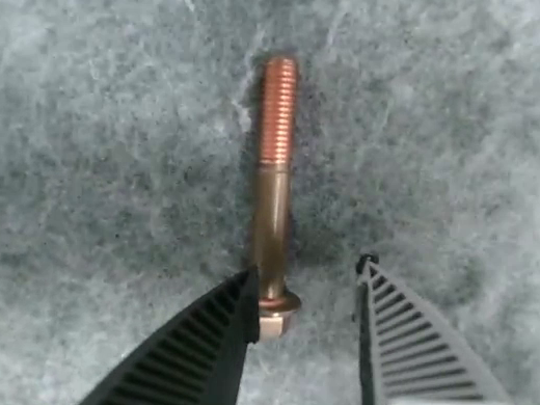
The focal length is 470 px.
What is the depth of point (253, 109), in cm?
12.5
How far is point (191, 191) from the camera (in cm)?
12.9
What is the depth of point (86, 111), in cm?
12.4
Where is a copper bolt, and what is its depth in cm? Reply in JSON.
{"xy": [273, 191], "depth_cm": 12.3}
